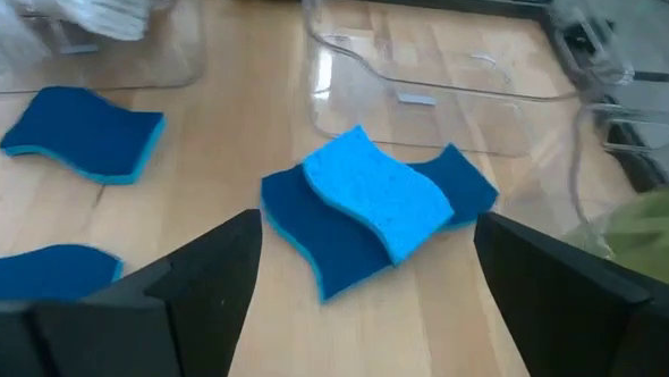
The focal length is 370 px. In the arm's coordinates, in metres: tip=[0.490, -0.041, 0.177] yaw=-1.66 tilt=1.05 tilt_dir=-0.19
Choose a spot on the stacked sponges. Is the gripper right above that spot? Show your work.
Stacked sponges: pixel (378, 191)
Where the gripper would land: (301, 358)
Error right in the image ≈ 0.046 m
Error up in the image ≈ 0.105 m
Image right, in the arm's axes = (cos(yaw), sin(yaw)) = (cos(-1.66), sin(-1.66)) = (-0.089, -0.996)
Image up, in the arm's axes = (-sin(yaw), cos(yaw)) = (0.996, -0.089)
Move = error right × image right + error up × image up = 0.046 × (-0.089, -0.996) + 0.105 × (0.996, -0.089) = (0.100, -0.055) m
New position = tip + move = (0.490, -0.041) + (0.100, -0.055) = (0.590, -0.096) m
Distance to move = √(0.100² + (-0.055)²) = 0.114 m
Lined up (within 0.02 m)? 0.114 ≥ 0.02, so no
